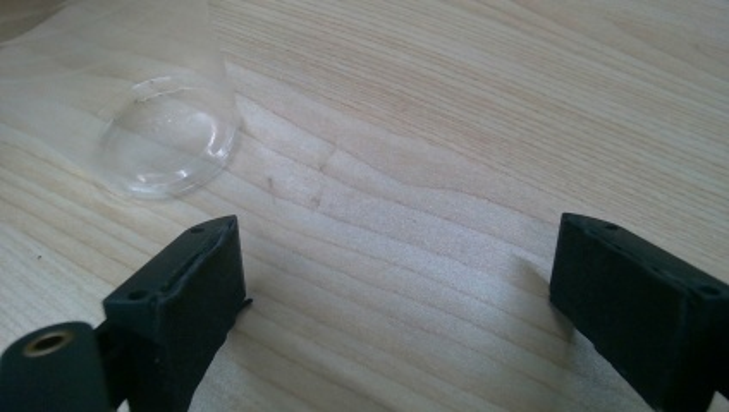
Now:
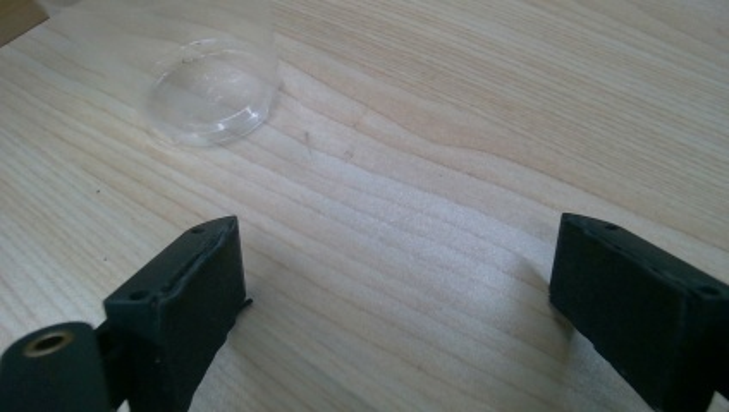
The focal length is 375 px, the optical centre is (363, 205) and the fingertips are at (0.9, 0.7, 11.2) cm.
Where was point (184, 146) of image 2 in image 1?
[137, 200]
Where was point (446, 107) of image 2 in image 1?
[418, 142]
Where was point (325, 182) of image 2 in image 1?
[291, 235]
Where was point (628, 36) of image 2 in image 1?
[605, 56]
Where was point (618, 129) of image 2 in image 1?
[599, 160]
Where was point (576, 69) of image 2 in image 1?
[554, 94]
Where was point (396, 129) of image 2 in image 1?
[366, 170]
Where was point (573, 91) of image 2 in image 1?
[551, 119]
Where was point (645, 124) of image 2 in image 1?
[627, 153]
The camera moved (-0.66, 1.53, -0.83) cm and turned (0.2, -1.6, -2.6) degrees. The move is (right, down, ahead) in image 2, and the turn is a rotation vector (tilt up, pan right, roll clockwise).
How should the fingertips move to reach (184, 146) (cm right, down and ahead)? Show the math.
In image 1: (137, 200)
Lens distortion: small
Without the rotation = (137, 200) rotated by (-0.2, 1.6, 2.6) degrees = (151, 192)
Parallax in y = 192 - 146 = 46 px
Pixels from centre = 192 - 205 = -13 px
Depth = (focal length * move down - pixels from centre * move ahead) / parallax = (375 * 1.53 - (-13) * (-0.83)) / 46 = (573.75 - 10.79) / 46 = 562.96 / 46 = 12.2 cm
Right of the camera = (x - centre x) * depth / focal length = (184 - 363) * 12.2 / 375 = -5.8 cm
Down from the camera = (y - centre y) * depth / focal length = (146 - 205) * 12.2 / 375 = -1.9 cm
From the fingertips = (right, down, depth) - fingertips = (-5.8, -1.9, 12.2) - (0.9, 0.7, 11.2) = (-6.7, -2.6, 1.0) cm
Between the fingers? no
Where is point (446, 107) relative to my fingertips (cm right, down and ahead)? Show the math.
In image 1: (418, 142)
Lens distortion: small
Without the rotation = (418, 142) rotated by (-0.2, 1.6, 2.6) degrees = (431, 146)
Parallax in y = 146 - 107 = 39 px
Pixels from centre = 146 - 205 = -59 px
Depth = (focal length * move down - pixels from centre * move ahead) / parallax = (375 * 1.53 - (-59) * (-0.83)) / 39 = (573.75 - 48.97) / 39 = 524.78 / 39 = 13.5 cm
Right of the camera = (x - centre x) * depth / focal length = (446 - 363) * 13.5 / 375 = 3.0 cm
Down from the camera = (y - centre y) * depth / focal length = (107 - 205) * 13.5 / 375 = -3.5 cm
From the fingertips = (right, down, depth) - fingertips = (3.0, -3.5, 13.5) - (0.9, 0.7, 11.2) = (2.1, -4.2, 2.3) cm
Between the fingers? no
